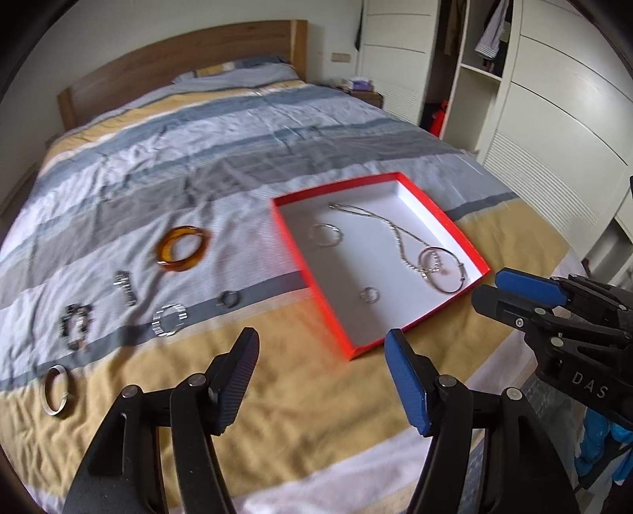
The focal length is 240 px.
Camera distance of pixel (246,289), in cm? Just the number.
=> 25.6
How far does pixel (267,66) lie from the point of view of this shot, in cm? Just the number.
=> 109.0
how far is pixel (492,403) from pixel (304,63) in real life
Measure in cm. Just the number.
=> 199.1
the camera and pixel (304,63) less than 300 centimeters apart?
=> yep
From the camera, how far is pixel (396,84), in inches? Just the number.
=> 50.8
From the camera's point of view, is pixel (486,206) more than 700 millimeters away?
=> nope
